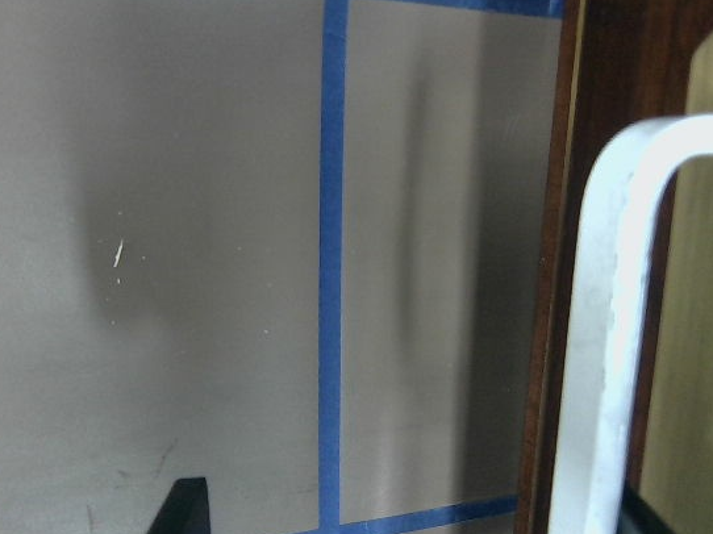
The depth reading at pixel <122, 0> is 21.9 cm.
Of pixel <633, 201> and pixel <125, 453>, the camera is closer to pixel <633, 201>.
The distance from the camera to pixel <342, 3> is 24.4 cm.
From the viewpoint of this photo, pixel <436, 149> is 27.1 cm away.
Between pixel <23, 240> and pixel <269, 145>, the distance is 9.9 cm.
